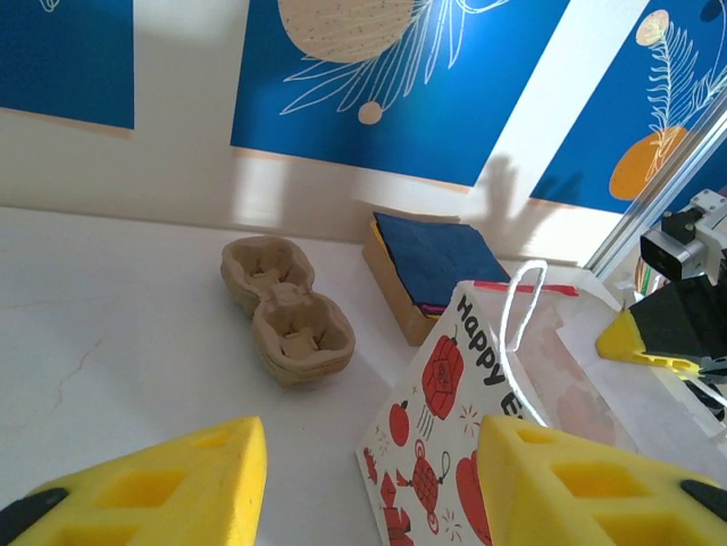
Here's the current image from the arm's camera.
Input: Which is farther out, the spot at pixel x=131, y=232 or the spot at pixel x=242, y=403?
Output: The spot at pixel x=131, y=232.
Input: How far apart, point to point, are the bag at x=454, y=398 and the spot at pixel x=615, y=67?
Output: 656 mm.
Input: What's the camera depth reading for the bag at x=454, y=398?
Output: 302 mm.
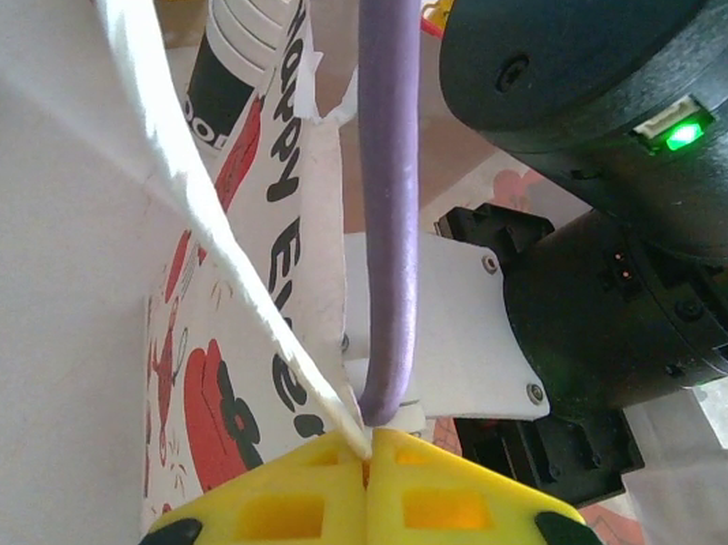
Input: Which is farther out, the bag at x=229, y=369 or the spot at pixel x=53, y=408?
Output: The spot at pixel x=53, y=408.
Input: How far apart, point to point, are the bag at x=229, y=369 and the spot at pixel x=378, y=41?
Output: 114 mm.
Input: What's the camera depth reading for the spot at pixel x=113, y=81?
Output: 398 mm.
